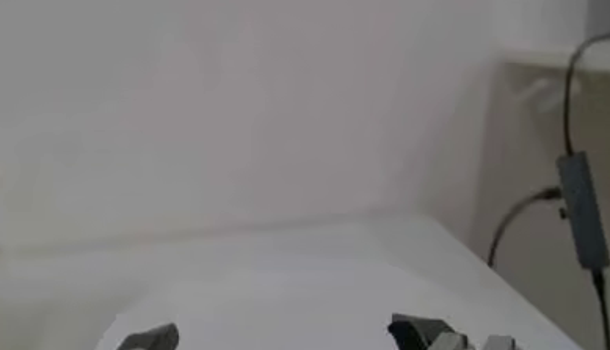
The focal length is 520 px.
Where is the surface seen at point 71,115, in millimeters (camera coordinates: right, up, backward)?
(-316, 80, -682)

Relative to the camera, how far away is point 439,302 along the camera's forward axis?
48.5 centimetres

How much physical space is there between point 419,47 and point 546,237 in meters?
0.35

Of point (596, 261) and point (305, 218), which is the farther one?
point (305, 218)

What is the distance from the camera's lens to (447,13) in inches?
29.07

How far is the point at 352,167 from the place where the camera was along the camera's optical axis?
0.78m

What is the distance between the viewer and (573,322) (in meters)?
0.86

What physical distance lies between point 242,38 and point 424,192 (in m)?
0.35

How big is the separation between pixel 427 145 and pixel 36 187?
0.57 meters

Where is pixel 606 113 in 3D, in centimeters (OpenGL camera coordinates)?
(41.5, 8.3, -76.3)

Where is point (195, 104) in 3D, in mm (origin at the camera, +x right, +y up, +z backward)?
(-152, 96, -711)

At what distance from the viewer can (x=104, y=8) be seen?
2.134 ft

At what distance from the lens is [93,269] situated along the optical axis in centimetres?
66.9

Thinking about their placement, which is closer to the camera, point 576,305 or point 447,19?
point 447,19

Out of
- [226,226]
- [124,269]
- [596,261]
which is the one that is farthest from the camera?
[226,226]

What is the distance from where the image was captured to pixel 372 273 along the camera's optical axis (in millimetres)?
538

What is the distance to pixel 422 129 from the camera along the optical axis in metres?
0.78

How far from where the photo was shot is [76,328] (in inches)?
20.72

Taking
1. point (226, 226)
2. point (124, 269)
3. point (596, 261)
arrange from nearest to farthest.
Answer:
point (596, 261) < point (124, 269) < point (226, 226)

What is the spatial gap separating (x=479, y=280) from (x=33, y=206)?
593 millimetres

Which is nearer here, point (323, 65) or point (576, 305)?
point (323, 65)

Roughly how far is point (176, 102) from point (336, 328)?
390 millimetres

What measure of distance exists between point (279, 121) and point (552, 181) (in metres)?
0.43
